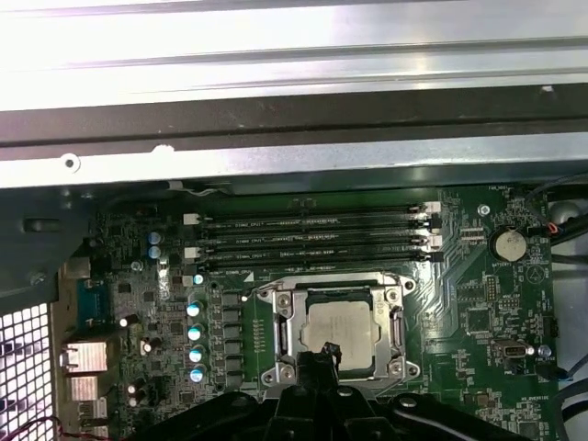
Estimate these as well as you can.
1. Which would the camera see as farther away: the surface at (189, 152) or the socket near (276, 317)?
the socket near (276, 317)
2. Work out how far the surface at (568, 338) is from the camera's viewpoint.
approx. 0.252 meters
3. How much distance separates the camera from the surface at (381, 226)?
approx. 0.237 meters
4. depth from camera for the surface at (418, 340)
approx. 0.239 meters
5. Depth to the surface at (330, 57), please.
approx. 0.263 meters
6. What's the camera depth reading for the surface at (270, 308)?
approx. 0.239 meters
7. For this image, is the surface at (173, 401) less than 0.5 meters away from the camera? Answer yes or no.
yes
